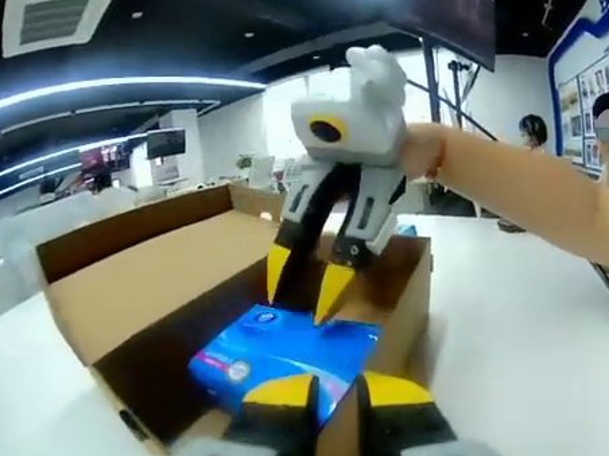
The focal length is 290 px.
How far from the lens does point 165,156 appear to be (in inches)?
128.38

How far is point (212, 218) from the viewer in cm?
39.1

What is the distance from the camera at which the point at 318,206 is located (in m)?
0.230

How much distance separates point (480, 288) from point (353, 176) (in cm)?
25.2

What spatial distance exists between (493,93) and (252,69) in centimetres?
388.0

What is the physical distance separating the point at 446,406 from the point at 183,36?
3.765 m

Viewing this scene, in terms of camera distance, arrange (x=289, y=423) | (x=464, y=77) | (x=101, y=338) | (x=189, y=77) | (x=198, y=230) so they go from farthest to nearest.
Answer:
(x=189, y=77)
(x=464, y=77)
(x=198, y=230)
(x=101, y=338)
(x=289, y=423)

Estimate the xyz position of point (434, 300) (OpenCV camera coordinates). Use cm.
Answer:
(16.3, 9.1, 32.2)

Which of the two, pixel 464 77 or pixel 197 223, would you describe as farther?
pixel 464 77

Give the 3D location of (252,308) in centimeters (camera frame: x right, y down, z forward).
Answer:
(-4.8, 7.3, 24.8)

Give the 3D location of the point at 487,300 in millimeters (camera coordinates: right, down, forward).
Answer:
(229, 89, 295)

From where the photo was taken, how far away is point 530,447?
0.332 ft

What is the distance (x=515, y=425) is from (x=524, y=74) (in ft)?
15.898

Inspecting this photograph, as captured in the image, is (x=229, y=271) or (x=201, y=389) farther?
(x=229, y=271)

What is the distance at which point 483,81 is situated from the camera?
3267 mm

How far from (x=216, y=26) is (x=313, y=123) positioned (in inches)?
137.59

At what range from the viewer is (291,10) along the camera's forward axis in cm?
256.2

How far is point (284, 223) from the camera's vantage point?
226 millimetres

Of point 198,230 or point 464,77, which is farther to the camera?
point 464,77

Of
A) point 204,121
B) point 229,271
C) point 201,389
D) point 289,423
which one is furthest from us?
point 204,121

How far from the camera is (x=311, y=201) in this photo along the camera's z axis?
0.225 m

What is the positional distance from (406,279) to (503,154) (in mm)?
172

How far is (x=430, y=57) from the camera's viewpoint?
75.2cm
